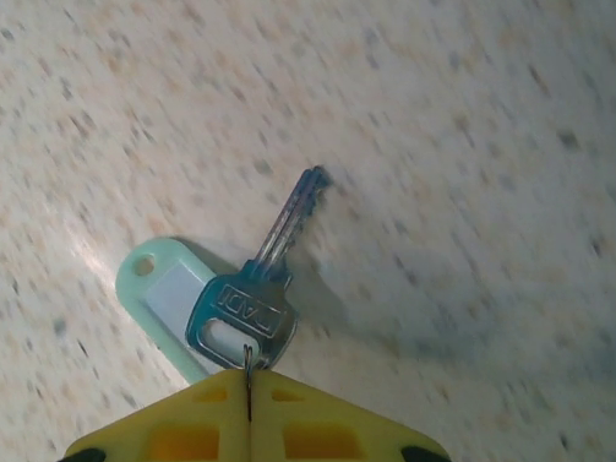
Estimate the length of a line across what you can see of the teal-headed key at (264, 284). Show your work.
Real span: about 5.2 cm
Edges: (218, 363), (328, 178)
Span in pixels = sqrt((328 - 218)^2 + (363 - 178)^2) = 215 px
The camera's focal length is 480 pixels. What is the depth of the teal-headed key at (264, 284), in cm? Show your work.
Distance from the camera = focal length * real span / span in pixels = 480 * 5.2 / 215 = 11.6 cm
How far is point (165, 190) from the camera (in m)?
0.129
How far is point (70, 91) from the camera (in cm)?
13.8
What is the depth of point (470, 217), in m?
0.111
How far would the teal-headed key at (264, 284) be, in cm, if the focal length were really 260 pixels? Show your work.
Distance from the camera = focal length * real span / span in pixels = 260 * 5.2 / 215 = 6.3 cm
